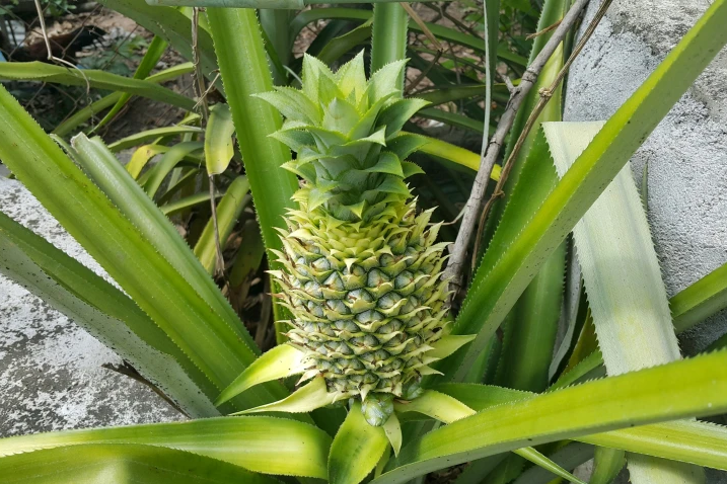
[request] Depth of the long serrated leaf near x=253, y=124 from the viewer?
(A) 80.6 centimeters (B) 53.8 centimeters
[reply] (B) 53.8 centimeters
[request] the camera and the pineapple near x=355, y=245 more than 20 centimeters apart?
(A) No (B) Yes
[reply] (B) Yes
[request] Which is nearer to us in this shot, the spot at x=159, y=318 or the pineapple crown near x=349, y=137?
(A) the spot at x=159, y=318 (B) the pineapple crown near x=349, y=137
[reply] (B) the pineapple crown near x=349, y=137
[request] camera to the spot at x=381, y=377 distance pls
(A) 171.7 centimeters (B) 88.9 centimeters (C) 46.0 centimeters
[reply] (C) 46.0 centimeters
